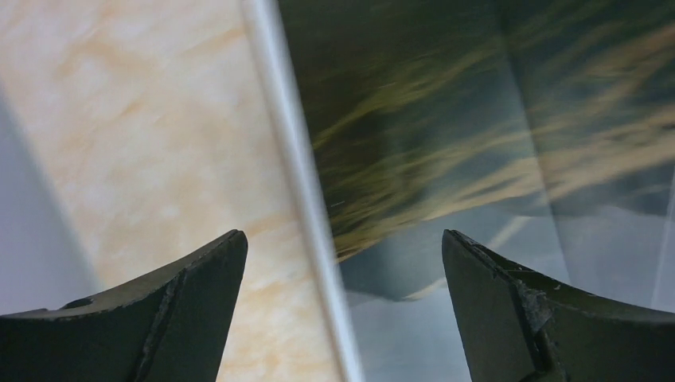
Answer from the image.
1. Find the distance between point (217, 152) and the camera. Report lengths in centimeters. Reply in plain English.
In this image, the depth of point (217, 152) is roughly 26 cm.
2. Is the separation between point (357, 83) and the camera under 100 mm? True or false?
false
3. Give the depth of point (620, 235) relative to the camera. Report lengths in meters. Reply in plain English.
Point (620, 235) appears at a camera distance of 0.24 m.
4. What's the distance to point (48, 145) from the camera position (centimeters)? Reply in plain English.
The camera sees point (48, 145) at a depth of 28 cm.
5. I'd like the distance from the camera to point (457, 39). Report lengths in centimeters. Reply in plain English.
The range from the camera to point (457, 39) is 23 cm.
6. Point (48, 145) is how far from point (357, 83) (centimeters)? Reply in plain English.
Taking depth into account, point (357, 83) and point (48, 145) are 26 cm apart.
